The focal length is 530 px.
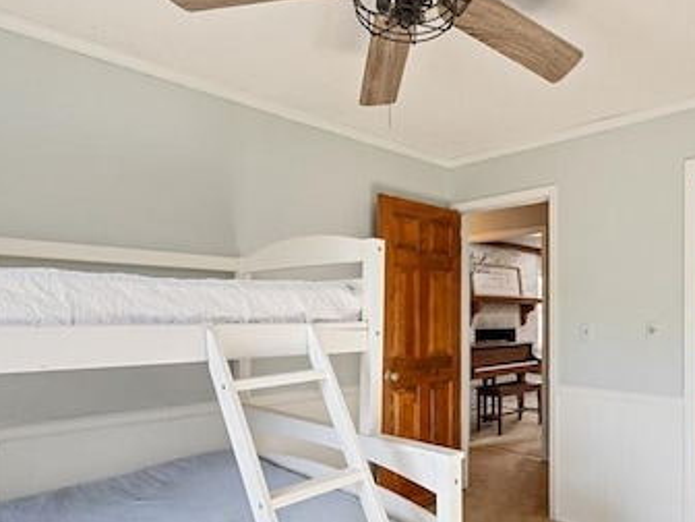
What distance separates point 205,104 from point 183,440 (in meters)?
1.62

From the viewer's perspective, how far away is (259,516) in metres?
1.24

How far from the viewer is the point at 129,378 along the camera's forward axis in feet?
8.38

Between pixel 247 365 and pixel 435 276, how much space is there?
4.66 feet

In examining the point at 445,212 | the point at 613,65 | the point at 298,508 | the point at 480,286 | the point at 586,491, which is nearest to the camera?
the point at 298,508

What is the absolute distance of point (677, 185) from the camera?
102 inches

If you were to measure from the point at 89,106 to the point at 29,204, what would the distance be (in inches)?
19.2

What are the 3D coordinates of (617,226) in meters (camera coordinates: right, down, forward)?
(1.57, -0.20, 2.85)

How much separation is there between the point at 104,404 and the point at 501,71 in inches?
90.8

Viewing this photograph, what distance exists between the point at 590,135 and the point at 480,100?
2.53 feet

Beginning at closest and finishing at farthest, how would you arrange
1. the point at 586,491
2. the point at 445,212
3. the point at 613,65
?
the point at 613,65 < the point at 586,491 < the point at 445,212

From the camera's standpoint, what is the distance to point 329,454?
9.21ft

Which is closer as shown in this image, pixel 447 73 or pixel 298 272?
pixel 447 73

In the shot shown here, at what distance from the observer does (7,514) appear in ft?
6.28

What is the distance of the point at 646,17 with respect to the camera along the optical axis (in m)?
1.95

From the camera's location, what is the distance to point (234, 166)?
117 inches

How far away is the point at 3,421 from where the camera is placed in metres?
2.27

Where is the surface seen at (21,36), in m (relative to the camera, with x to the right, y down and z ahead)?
(-1.22, -0.85, 2.49)

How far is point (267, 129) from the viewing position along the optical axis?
122 inches

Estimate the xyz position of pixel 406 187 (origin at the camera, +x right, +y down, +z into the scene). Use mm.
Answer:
(442, -489, 3686)

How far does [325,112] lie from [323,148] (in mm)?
211

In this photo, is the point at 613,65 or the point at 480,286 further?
the point at 480,286

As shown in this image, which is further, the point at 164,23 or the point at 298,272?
the point at 298,272
